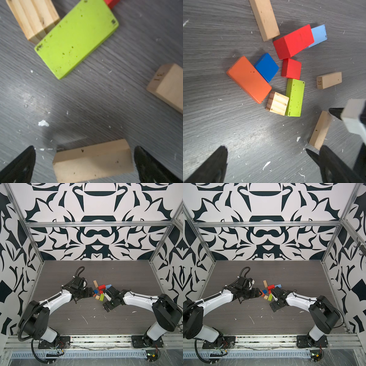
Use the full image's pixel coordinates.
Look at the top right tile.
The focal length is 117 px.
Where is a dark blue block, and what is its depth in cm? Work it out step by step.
Location: (266, 67)
Edge pixels: (260, 58), (274, 75)
Size in the image = √((274 - 260)² + (75 - 58)²) = 22 px
True size ≈ 3.2 cm
Depth = focal length × true size / size in the image = 117 × 3.2 / 22 = 17.0 cm
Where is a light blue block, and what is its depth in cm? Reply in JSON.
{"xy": [319, 34], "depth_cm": 22.7}
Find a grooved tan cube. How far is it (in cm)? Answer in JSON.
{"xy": [277, 103], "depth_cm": 18.4}
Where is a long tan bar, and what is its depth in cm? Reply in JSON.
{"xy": [262, 13], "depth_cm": 16.3}
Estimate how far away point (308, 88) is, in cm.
23.9
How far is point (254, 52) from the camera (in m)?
0.175
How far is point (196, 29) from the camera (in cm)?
13.4
